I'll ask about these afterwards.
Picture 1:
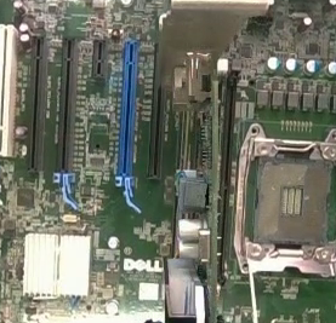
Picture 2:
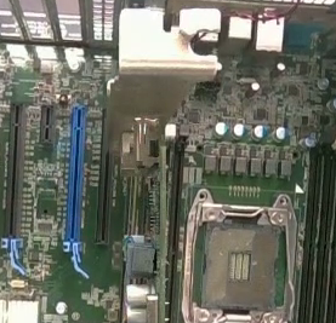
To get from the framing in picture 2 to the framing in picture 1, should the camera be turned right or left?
Left
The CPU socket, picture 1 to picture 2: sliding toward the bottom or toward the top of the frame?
Toward the bottom
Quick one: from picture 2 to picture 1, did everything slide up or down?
Up
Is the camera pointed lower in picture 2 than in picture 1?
No
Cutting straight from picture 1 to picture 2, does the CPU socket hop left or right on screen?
Left
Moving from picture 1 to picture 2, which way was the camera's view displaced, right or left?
Right
